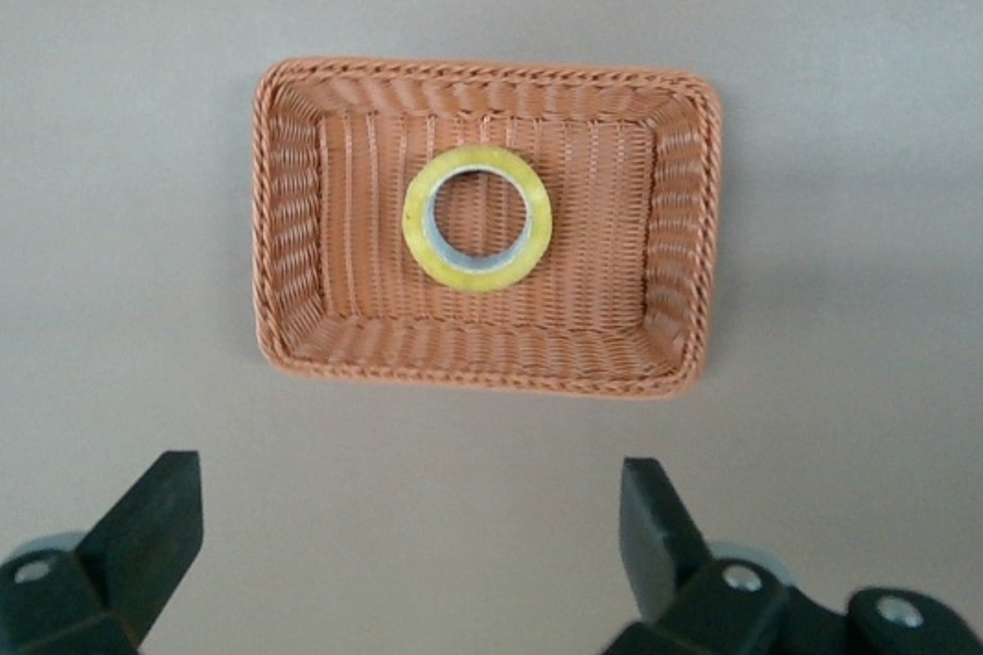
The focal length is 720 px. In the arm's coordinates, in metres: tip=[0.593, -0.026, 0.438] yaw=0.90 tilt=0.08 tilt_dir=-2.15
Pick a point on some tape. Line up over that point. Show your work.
Tape: at (466, 273)
Spot straight below the gripper: (485, 253)
Offset right in the picture ≈ -0.013 m
Offset up in the picture ≈ -0.011 m
Picture right, in the arm's axes = (cos(yaw), sin(yaw)) = (cos(0.90), sin(0.90)) = (0.622, 0.783)
Picture up, in the arm's axes = (-sin(yaw), cos(yaw)) = (-0.783, 0.622)
Move = offset right * picture right + offset up * picture up = -0.013 * (0.622, 0.783) + (-0.011) * (-0.783, 0.622) = (0.001, -0.017) m
Goal = tip + move = (0.593, -0.026) + (0.001, -0.017) = (0.594, -0.043) m
Length of the move = sqrt(0.001^2 + (-0.017)^2) = 0.017 m
Lined up before moving (within 0.02 m)? 0.017 < 0.02, so yes
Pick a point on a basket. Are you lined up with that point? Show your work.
Basket: at (606, 319)
Spot straight below the gripper: (485, 253)
Offset right in the picture ≈ 0.098 m
Offset up in the picture ≈ -0.056 m
Picture right, in the arm's axes = (cos(yaw), sin(yaw)) = (cos(0.90), sin(0.90)) = (0.622, 0.783)
Picture up, in the arm's axes = (-sin(yaw), cos(yaw)) = (-0.783, 0.622)
Move = offset right * picture right + offset up * picture up = 0.098 * (0.622, 0.783) + (-0.056) * (-0.783, 0.622) = (0.105, 0.042) m
Goal = tip + move = (0.593, -0.026) + (0.105, 0.042) = (0.698, 0.016) m
Length of the move = sqrt(0.105^2 + 0.042^2) = 0.113 m
Lined up (within 0.02 m)? 0.113 >= 0.02, so no
